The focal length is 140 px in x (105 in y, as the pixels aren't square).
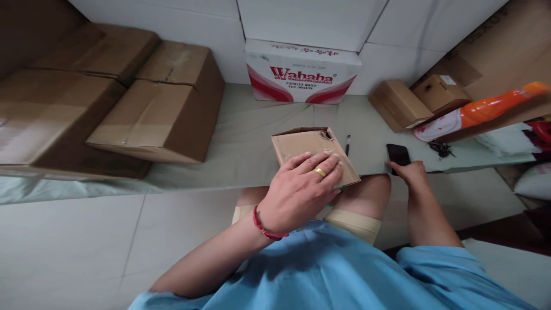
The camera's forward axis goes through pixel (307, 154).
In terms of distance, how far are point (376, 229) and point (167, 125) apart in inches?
25.89

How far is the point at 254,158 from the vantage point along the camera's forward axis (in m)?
0.415

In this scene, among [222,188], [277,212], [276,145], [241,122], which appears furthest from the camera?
[241,122]

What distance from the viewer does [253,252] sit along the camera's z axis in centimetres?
16.3

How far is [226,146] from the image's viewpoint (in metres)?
0.414

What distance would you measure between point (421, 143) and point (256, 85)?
2.276 ft

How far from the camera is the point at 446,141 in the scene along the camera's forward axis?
1.869 feet

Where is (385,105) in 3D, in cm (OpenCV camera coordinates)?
(33.0, -27.7, 57.5)

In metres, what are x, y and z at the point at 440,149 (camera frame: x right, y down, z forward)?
(0.549, -0.029, 0.559)

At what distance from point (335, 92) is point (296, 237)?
0.607 metres

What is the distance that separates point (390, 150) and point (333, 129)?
24.3 cm

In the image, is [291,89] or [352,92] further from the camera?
[352,92]

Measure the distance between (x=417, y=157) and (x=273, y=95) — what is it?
629 mm

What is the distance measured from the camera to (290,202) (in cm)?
16.6

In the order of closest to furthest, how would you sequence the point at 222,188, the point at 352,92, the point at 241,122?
the point at 222,188
the point at 241,122
the point at 352,92

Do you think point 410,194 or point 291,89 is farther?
point 291,89

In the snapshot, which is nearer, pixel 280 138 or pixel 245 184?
pixel 280 138

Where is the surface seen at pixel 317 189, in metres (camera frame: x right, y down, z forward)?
(0.013, 0.055, 0.166)

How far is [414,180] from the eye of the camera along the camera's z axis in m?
0.371

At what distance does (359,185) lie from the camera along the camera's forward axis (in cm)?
49.4

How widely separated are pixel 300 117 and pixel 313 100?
0.113m

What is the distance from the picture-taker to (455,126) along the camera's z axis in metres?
0.457

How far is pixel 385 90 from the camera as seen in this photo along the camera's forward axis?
54.2 cm
